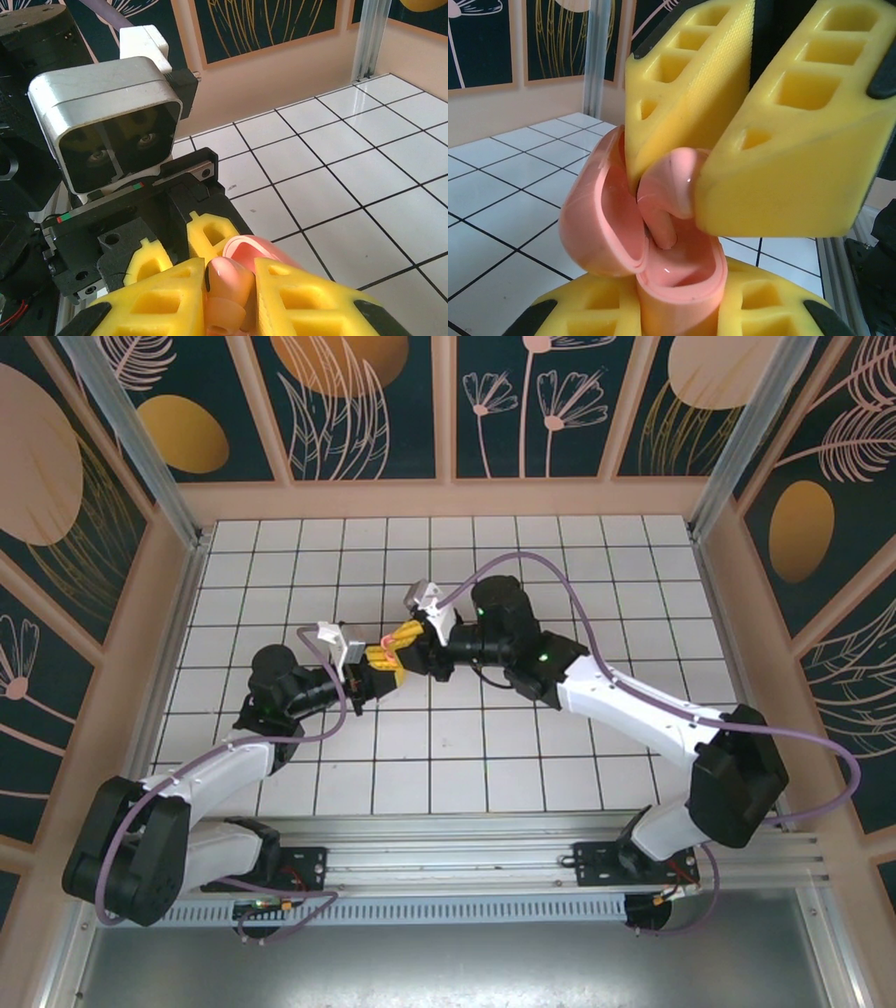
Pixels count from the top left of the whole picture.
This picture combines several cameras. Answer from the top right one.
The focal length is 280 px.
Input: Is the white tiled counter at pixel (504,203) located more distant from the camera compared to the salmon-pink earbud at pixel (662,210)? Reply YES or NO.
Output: YES
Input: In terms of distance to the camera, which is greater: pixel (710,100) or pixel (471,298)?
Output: Pixel (471,298)
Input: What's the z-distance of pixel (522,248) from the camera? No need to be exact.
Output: 362 millimeters
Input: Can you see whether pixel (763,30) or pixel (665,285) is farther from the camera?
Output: Pixel (763,30)
